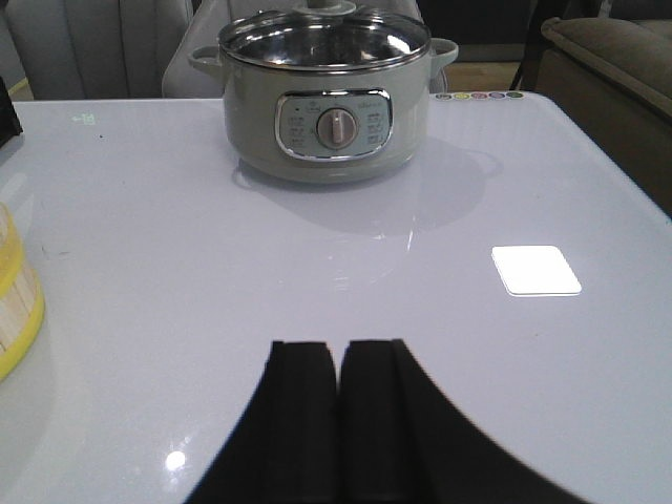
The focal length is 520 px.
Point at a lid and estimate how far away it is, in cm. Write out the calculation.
Position in the image: (370, 37)
Edge pixels: (220, 46), (430, 34)
Size in the image = √((430 - 220)² + (46 - 34)²) = 210 px
Real size ≈ 23.2 cm
Distance = focal length × real size / size in the image = 520 × 23.2 / 210 = 57.4 cm
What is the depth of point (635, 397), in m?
0.365
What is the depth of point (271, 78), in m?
0.512
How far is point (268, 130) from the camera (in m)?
0.542
